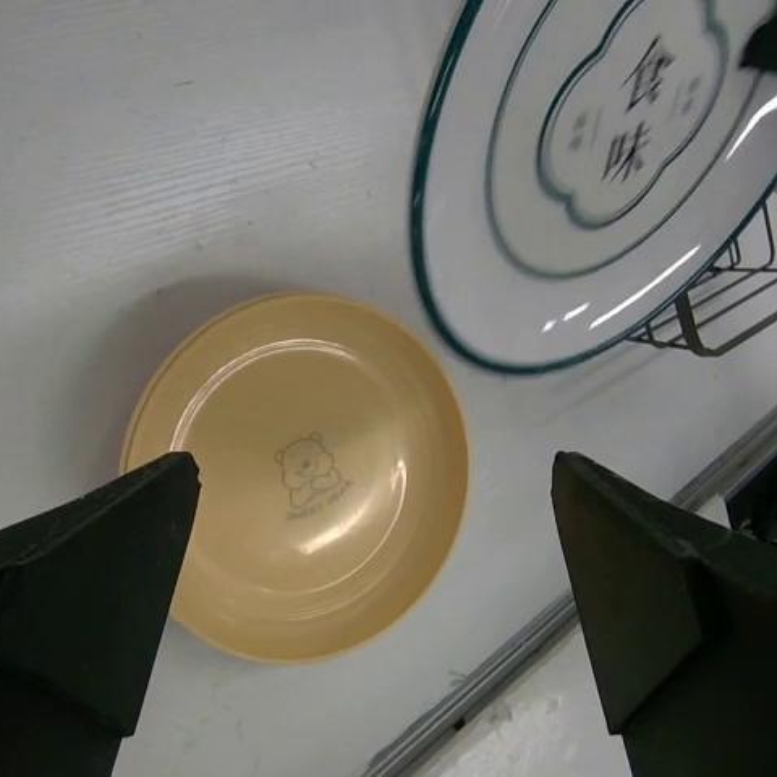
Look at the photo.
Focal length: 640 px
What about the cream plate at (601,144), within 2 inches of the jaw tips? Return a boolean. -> false
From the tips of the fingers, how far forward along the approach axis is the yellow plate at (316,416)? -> 5.5 inches
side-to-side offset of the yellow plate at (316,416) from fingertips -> left by 1.5 inches
